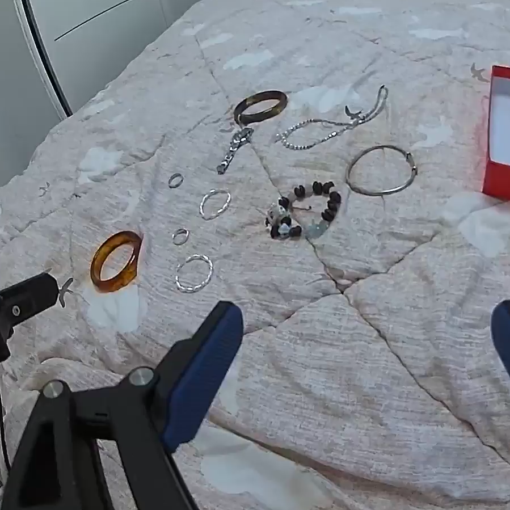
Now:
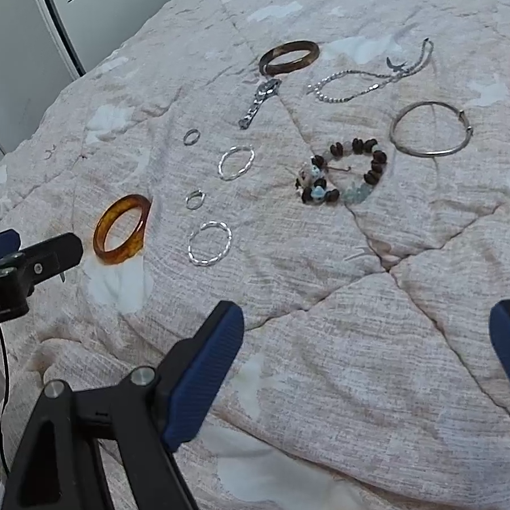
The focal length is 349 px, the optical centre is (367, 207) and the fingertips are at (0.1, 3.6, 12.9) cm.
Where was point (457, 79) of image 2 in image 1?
[406, 123]
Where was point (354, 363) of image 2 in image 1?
[313, 366]
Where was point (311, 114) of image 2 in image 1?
[279, 161]
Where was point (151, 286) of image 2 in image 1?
[145, 309]
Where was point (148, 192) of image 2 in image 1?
[139, 229]
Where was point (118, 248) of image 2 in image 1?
[114, 278]
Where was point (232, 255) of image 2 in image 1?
[213, 283]
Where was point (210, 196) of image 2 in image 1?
[193, 233]
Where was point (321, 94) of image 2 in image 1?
[287, 142]
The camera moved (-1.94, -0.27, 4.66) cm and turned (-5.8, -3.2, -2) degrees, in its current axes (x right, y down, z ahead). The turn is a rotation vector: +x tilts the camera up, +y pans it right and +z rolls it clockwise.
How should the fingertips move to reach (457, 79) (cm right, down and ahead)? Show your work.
In image 1: (406, 123)
Lens distortion: too large to triangulate
Depth by eye ≈ 31.9 cm
Right of the camera ≈ 8.9 cm
Down from the camera ≈ -12.6 cm
From the fingertips = (right, down, depth) - fingertips = (8.9, -12.6, 31.9) - (0.1, 3.6, 12.9) = (8.8, -16.2, 19.0) cm
Is that point where the fingertips would close? no
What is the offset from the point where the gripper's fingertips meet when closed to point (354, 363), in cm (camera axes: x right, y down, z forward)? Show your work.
In image 1: (313, 366)
Lens distortion: too large to triangulate
Depth by eye ≈ 17.4 cm
Right of the camera ≈ -0.7 cm
Down from the camera ≈ 8.4 cm
From the fingertips = (right, down, depth) - fingertips = (-0.7, 8.4, 17.4) - (0.1, 3.6, 12.9) = (-0.8, 4.8, 4.5) cm
Is that point where the fingertips would close? no
